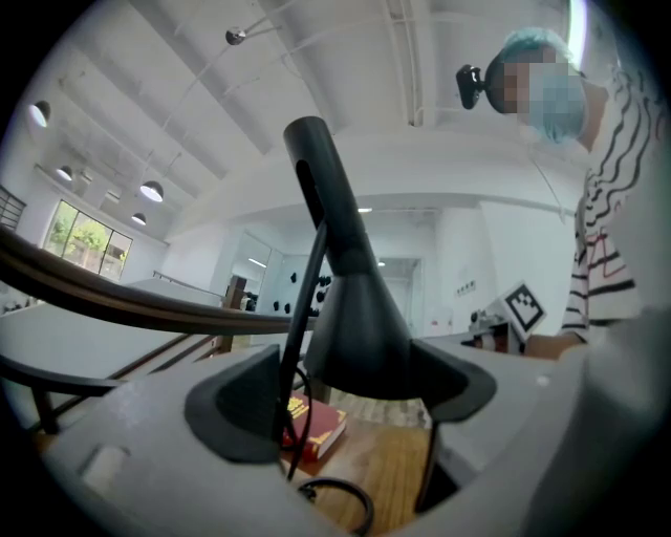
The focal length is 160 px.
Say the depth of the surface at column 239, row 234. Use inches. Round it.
119 in
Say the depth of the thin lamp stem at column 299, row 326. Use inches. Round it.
4 in
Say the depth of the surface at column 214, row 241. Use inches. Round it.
110 in
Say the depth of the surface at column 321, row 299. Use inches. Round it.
140 in
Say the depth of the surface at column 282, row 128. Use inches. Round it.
88 in
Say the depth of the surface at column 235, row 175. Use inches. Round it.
121 in
